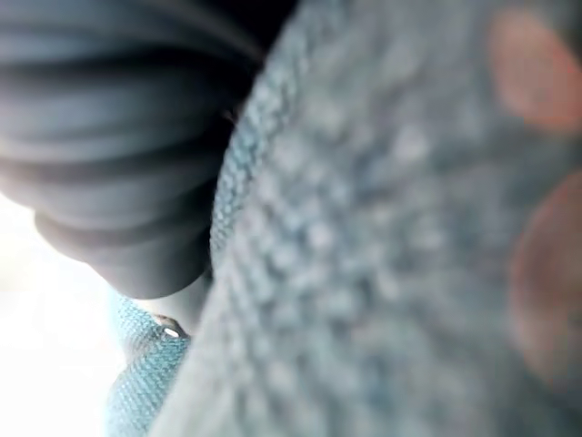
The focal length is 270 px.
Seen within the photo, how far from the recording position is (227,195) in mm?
58

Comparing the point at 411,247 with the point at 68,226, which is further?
the point at 68,226

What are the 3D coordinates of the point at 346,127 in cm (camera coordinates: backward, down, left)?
(-3.8, -1.4, -0.9)

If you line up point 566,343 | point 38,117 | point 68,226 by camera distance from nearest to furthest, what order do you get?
point 566,343, point 38,117, point 68,226

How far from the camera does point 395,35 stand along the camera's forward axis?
0.034 m

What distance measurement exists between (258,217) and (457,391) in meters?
0.032

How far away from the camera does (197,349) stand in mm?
47

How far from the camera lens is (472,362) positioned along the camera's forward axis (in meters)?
0.027

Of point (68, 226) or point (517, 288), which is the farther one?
point (68, 226)

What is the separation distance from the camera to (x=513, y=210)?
1.16 inches

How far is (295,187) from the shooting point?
4.1 cm

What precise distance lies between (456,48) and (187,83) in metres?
0.043

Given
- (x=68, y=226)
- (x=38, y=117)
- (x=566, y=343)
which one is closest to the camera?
(x=566, y=343)

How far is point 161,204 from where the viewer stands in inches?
2.58

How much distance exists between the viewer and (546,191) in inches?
1.13

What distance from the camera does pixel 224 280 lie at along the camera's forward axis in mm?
47

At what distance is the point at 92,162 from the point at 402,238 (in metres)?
0.059

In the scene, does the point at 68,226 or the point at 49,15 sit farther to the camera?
the point at 68,226

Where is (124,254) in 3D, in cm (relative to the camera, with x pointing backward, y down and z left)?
(-7.3, 0.7, 4.3)

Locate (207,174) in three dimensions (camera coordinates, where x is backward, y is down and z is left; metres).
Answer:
(-0.066, -0.013, 0.018)

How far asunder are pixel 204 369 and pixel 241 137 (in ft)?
0.135

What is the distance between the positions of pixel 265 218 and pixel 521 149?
32 millimetres

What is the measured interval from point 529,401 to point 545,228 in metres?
0.017
